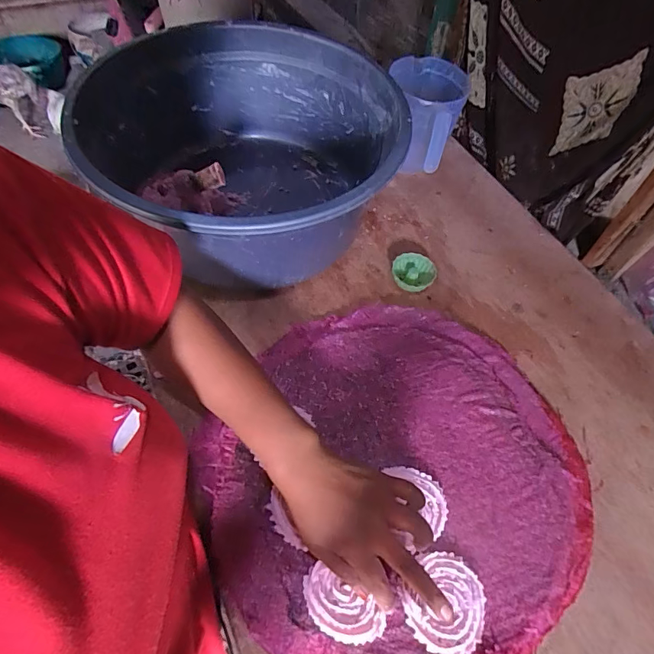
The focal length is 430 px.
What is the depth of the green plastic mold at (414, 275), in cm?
62.3
